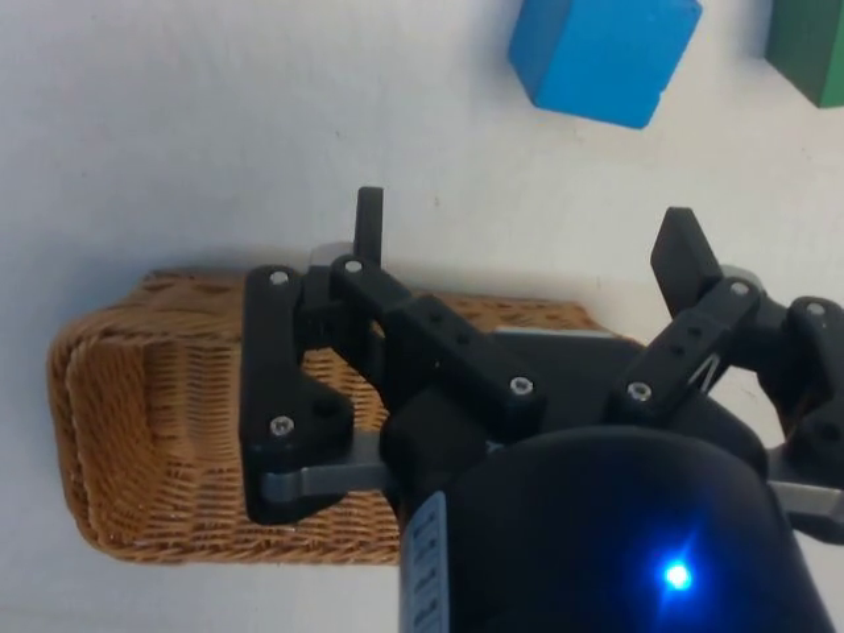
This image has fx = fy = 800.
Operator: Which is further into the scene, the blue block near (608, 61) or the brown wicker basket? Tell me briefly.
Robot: The brown wicker basket, by depth.
